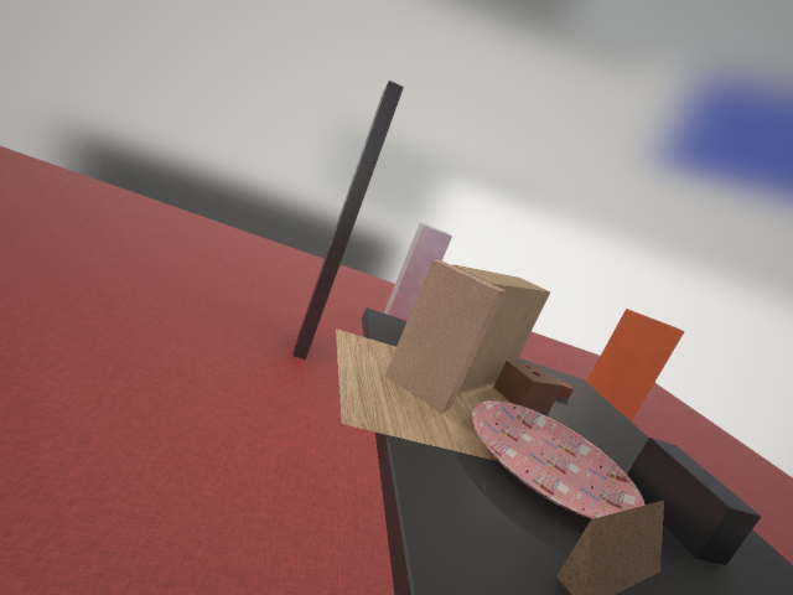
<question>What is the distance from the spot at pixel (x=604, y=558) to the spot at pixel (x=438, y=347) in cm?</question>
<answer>roughly 28.3 centimeters</answer>
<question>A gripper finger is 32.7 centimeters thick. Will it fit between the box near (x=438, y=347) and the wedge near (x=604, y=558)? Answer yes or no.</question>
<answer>no</answer>
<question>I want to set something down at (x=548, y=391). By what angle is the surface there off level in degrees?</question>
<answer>roughly 89 deg</answer>
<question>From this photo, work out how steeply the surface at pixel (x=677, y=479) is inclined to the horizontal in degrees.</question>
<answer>roughly 90 deg</answer>
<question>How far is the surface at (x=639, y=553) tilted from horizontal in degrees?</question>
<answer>roughly 66 deg</answer>
